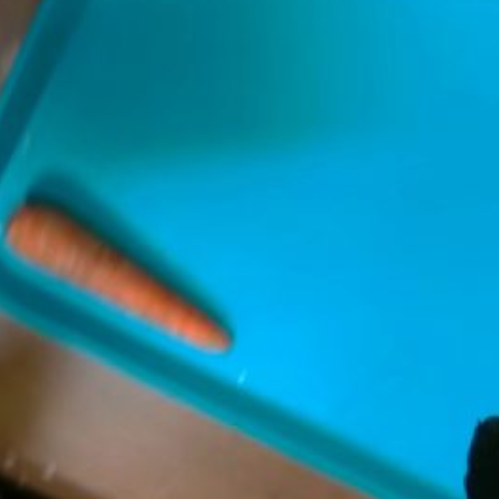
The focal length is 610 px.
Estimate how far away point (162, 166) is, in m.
0.284
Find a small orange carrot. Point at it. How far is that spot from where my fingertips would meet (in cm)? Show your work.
Where the fingertips would meet: at (172, 440), depth ≈ 9.5 cm
Small orange carrot: at (49, 240), depth ≈ 27.5 cm
Forward = object depth - fingertip depth = 27.5 - 9.5 = 18.0 cm
Right of the fingertips ≈ -5.7 cm
Down from the fingertips ≈ -2.6 cm
Total distance = √(forward² + right² + down²) = √(18.0² + (-5.7)² + (-2.6)²) = 19.1 cm
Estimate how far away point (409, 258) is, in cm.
29.7
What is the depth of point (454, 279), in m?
0.300
